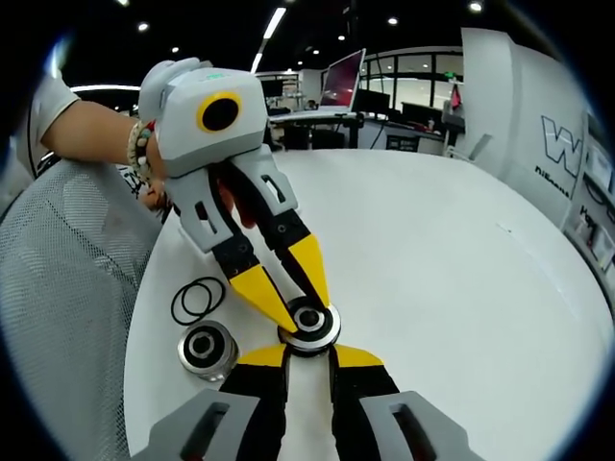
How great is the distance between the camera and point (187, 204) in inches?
4.39

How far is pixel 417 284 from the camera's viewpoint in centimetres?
17.3

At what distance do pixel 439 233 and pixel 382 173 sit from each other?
0.750ft

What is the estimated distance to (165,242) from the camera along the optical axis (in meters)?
0.218

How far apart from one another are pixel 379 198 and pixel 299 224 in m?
0.222

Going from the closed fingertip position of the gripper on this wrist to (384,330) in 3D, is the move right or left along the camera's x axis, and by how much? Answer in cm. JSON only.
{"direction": "right", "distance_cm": 5.3}

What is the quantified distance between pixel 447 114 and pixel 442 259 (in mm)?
2303

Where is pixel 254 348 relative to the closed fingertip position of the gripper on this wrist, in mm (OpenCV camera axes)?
(-44, 12, 2)

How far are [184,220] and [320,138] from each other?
107.32 inches

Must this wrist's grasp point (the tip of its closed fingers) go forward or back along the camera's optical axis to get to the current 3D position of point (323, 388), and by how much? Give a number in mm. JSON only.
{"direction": "back", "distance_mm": 19}

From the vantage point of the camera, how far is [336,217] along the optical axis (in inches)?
10.27

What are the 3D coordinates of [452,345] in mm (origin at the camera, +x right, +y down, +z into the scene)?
(116, 82, 120)

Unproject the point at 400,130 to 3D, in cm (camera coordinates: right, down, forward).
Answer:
(88.9, -112.8, 162.9)

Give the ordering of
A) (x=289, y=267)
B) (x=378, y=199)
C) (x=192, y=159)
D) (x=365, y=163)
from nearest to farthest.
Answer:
1. (x=192, y=159)
2. (x=289, y=267)
3. (x=378, y=199)
4. (x=365, y=163)

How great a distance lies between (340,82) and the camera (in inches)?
21.26

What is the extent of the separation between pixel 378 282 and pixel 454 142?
2428 millimetres

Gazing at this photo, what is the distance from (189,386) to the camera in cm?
9.7

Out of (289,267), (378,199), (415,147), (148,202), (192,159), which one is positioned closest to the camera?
(192,159)

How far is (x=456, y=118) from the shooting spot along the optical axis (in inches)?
55.25

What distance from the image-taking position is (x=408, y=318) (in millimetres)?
145

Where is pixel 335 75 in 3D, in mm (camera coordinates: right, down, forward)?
(99, -646, 572)

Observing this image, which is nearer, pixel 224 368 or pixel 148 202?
pixel 224 368

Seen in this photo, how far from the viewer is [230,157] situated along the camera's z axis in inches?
5.11

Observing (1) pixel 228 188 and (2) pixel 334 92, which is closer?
(1) pixel 228 188

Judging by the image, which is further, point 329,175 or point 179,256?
point 329,175

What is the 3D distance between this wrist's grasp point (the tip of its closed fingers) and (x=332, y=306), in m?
0.024

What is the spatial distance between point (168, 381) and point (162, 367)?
13 millimetres
